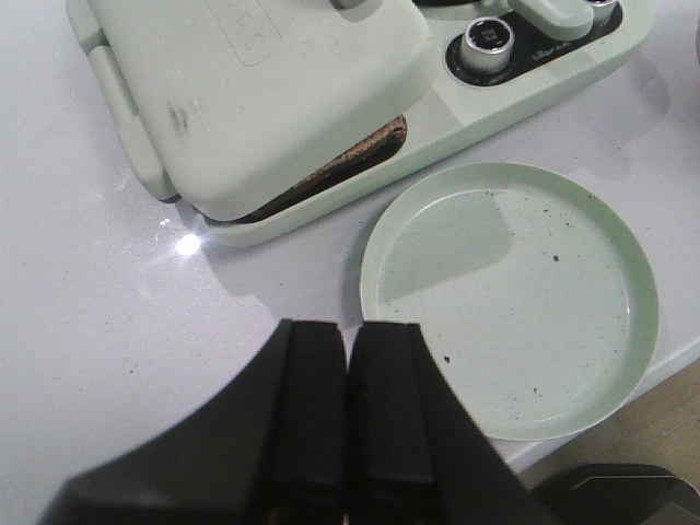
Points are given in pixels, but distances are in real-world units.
* **d(the spot at (x=596, y=230), the spot at (x=499, y=187)):** 7.1 cm
* **distance from the spot at (x=408, y=421) to the spot at (x=343, y=436):** 1.0 cm
* **larger camera distance the spot at (x=195, y=417) or the spot at (x=496, y=279):** The spot at (x=496, y=279)
* **the spot at (x=343, y=436) depth:** 8.0 cm
